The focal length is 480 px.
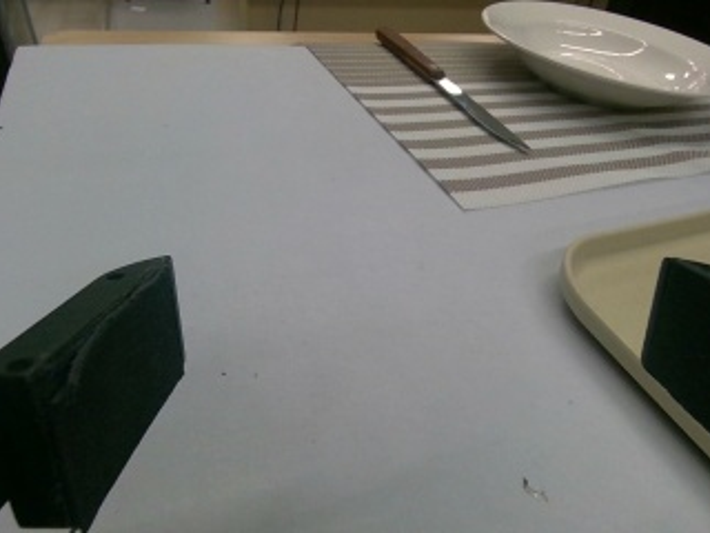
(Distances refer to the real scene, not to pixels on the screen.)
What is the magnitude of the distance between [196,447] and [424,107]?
26.4cm

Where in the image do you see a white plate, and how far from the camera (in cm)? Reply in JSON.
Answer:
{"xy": [615, 49], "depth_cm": 44.1}

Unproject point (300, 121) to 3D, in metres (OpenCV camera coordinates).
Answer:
(-0.033, -0.087, 0.289)

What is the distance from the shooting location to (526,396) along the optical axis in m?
0.158

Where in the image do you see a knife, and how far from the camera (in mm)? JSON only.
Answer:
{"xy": [451, 92], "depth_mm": 343}

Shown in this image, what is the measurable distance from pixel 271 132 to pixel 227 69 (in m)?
0.097

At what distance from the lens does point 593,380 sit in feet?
0.545

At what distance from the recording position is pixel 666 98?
0.325 m

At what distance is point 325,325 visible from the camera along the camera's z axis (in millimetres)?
173

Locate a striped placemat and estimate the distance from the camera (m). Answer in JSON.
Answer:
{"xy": [604, 149], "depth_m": 0.311}

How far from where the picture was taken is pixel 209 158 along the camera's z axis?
24.7cm

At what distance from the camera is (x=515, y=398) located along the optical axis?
0.515ft

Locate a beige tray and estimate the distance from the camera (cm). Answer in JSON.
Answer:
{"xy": [611, 280], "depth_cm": 20.4}

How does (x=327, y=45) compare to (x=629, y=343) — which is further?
(x=327, y=45)

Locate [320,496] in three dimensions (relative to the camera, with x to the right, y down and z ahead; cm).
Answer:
(-0.9, 6.1, 12.8)

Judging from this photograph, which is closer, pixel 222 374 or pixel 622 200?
pixel 222 374

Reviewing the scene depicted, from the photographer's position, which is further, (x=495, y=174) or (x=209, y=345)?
(x=495, y=174)

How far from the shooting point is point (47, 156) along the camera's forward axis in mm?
233

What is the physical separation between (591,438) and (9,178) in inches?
10.12

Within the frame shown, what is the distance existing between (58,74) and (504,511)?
0.339 meters

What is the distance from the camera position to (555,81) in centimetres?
36.0
